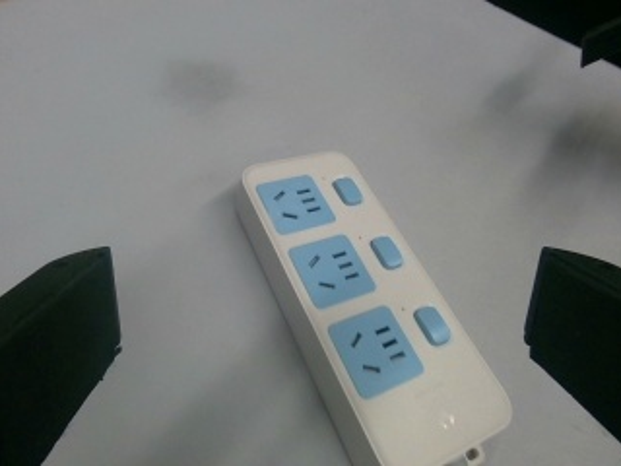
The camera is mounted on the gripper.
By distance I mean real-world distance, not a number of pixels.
Say how far the point at (315, 166) is from the point at (70, 115). A rough figure will do. Don't use digits.
sixteen centimetres
Say how far the point at (101, 389) is from the point at (288, 373). A rough figure will do. Don't use digits.
eight centimetres
Say how far the point at (559, 187) is from the point at (412, 156). A rough figure will do. Don't use digits.
twelve centimetres
How far back from the lens is the point at (101, 389)? A rough figure will do. Don't use digits.
eighteen centimetres
